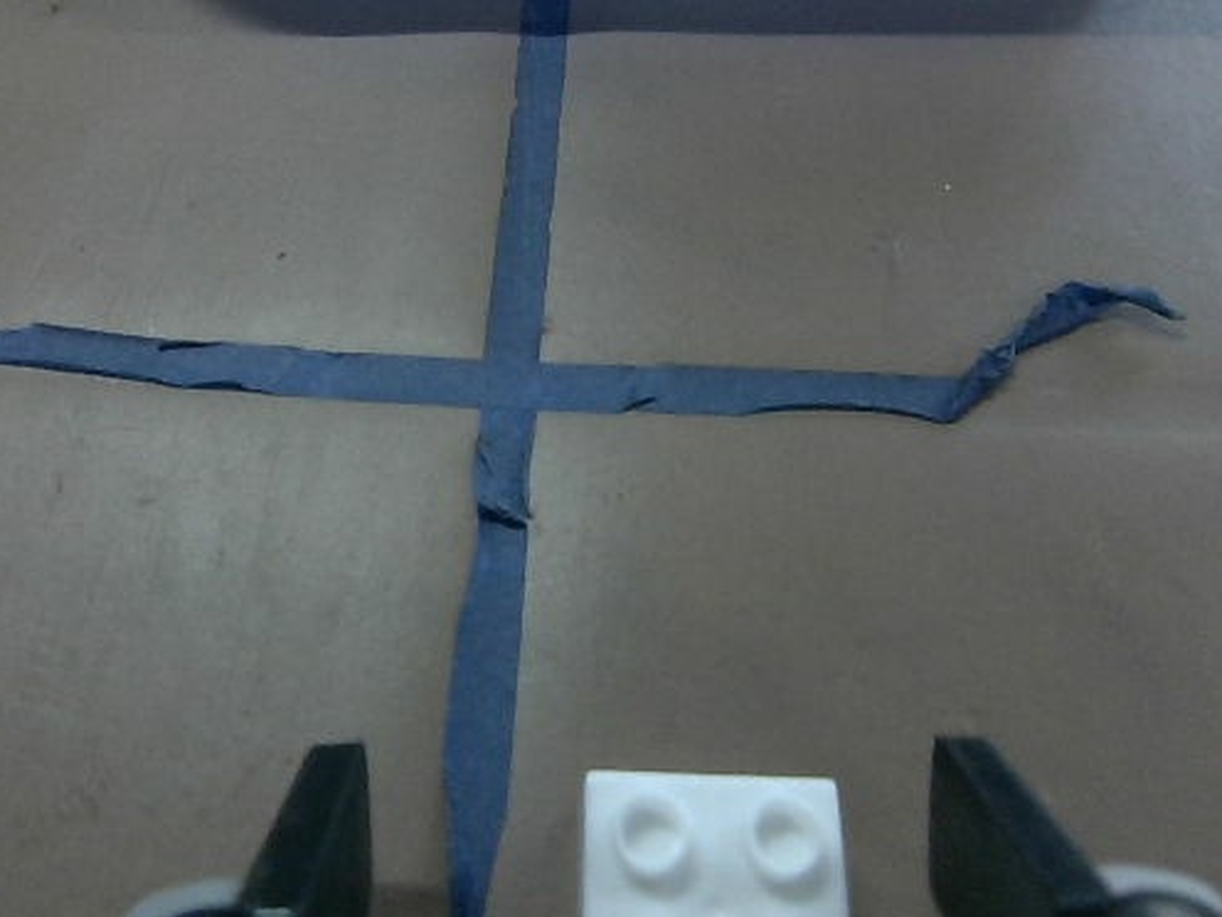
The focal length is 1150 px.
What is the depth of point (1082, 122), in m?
0.24
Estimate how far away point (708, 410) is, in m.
0.20
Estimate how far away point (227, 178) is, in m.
0.23
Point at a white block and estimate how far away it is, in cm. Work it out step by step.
Position in the image: (708, 868)
Endpoints: (585, 868), (843, 868)
Apparent span = 843 - 585 = 258 px
Physical span ≈ 3.2 cm
Distance = focal length · physical span / apparent span = 1150 · 3.2 / 258 = 14.3 cm
